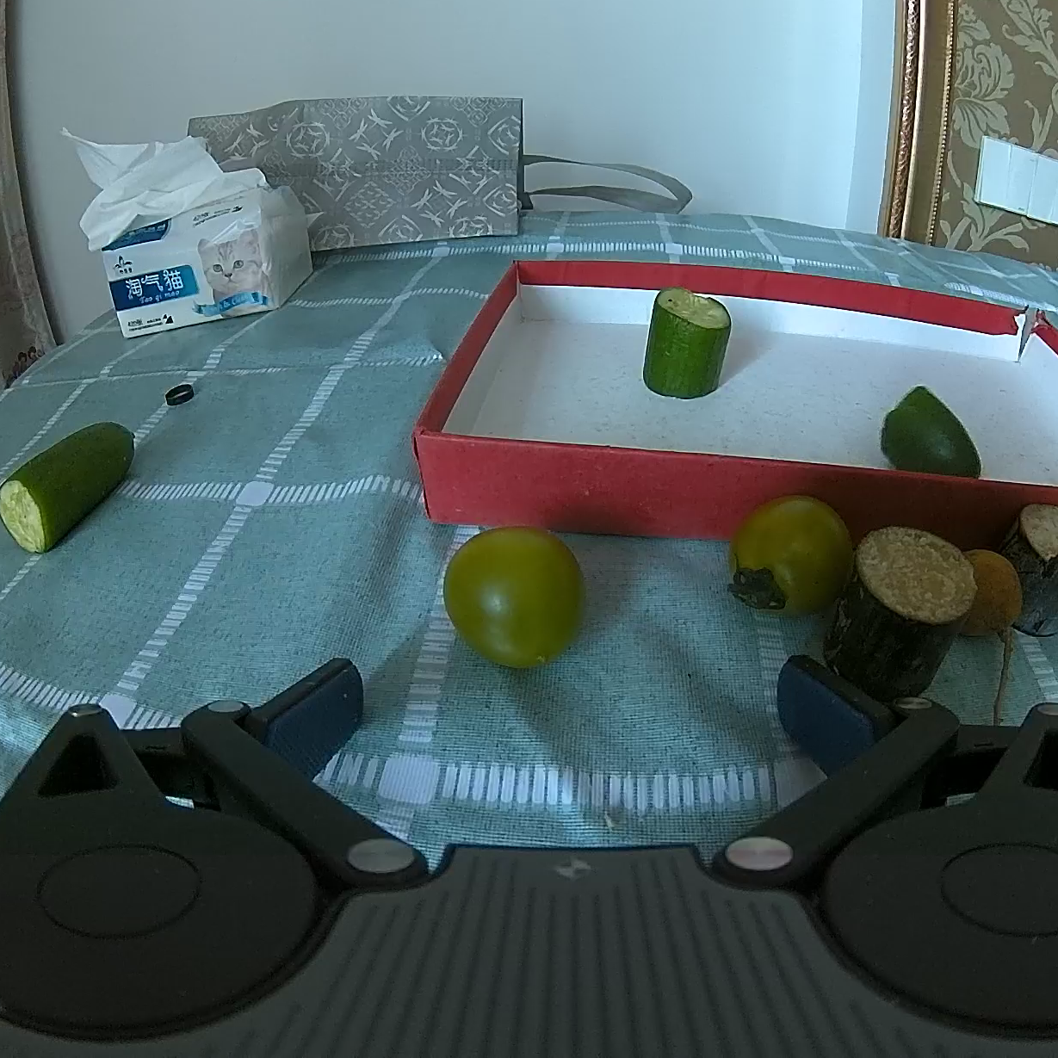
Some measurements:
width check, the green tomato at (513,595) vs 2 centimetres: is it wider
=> yes
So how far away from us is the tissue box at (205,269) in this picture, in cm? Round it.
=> roughly 35 centimetres
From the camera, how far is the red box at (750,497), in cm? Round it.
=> roughly 18 centimetres
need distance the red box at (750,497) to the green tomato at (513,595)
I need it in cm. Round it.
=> roughly 8 centimetres
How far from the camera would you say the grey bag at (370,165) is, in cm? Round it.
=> roughly 44 centimetres
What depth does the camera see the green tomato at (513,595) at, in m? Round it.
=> roughly 0.15 metres
